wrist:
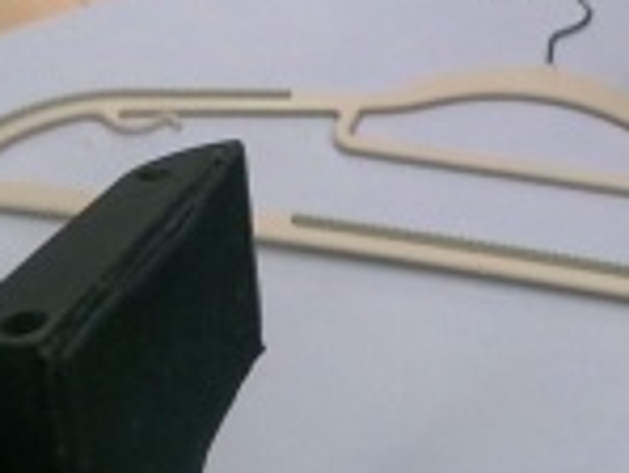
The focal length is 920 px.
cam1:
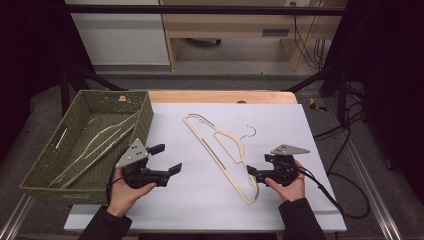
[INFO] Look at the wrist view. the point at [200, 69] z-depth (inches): 16.1
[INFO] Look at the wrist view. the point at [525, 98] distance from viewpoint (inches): 14.9
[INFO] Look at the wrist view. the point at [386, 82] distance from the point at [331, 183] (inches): 2.7
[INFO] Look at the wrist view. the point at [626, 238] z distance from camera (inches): 12.5
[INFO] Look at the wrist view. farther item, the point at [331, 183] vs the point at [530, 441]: point at [331, 183]
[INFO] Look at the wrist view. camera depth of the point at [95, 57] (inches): 16.5
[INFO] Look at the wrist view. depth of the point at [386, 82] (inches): 15.5
